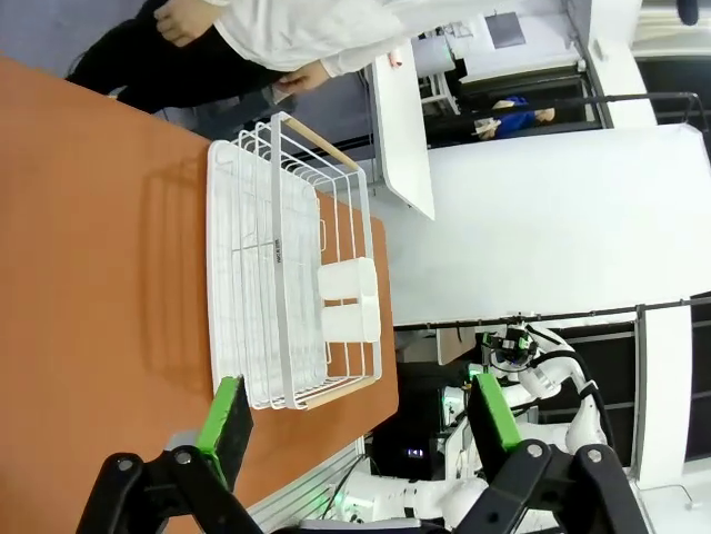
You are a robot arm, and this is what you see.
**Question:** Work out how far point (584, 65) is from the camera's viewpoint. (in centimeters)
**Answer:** 423

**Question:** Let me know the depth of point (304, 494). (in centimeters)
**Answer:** 86

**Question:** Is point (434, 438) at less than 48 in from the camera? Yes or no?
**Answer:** no

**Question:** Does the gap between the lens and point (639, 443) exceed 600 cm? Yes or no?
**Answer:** no

